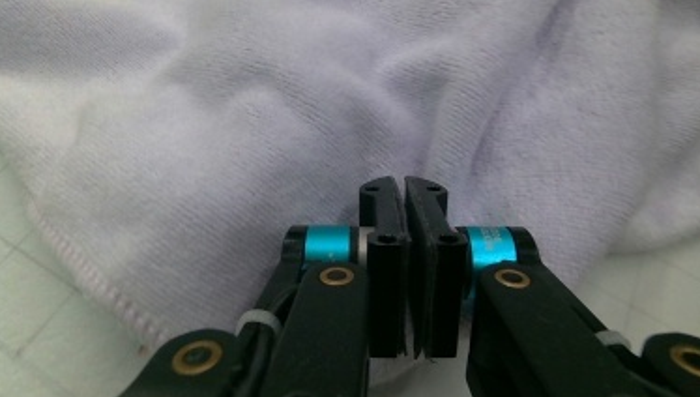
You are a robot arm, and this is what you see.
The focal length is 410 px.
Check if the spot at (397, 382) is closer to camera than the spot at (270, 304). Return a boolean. False
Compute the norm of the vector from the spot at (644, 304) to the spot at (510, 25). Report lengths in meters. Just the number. 0.096
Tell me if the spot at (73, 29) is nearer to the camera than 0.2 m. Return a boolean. True
